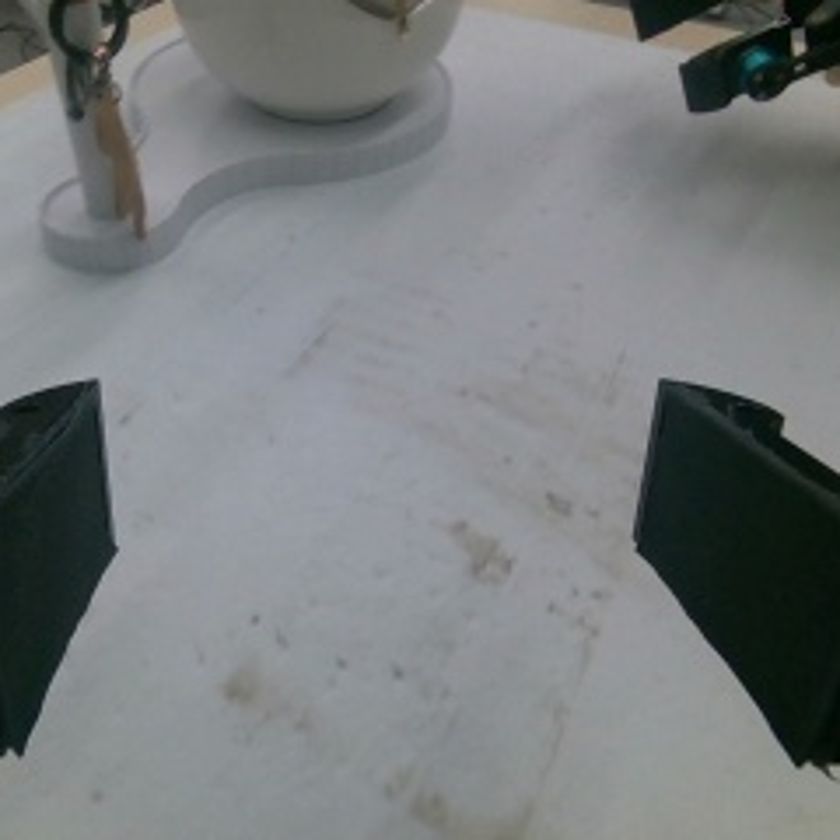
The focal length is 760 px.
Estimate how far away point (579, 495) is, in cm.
22.6
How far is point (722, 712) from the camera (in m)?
0.182
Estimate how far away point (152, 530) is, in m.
0.216
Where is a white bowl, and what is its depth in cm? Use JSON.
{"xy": [316, 57], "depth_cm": 32.0}
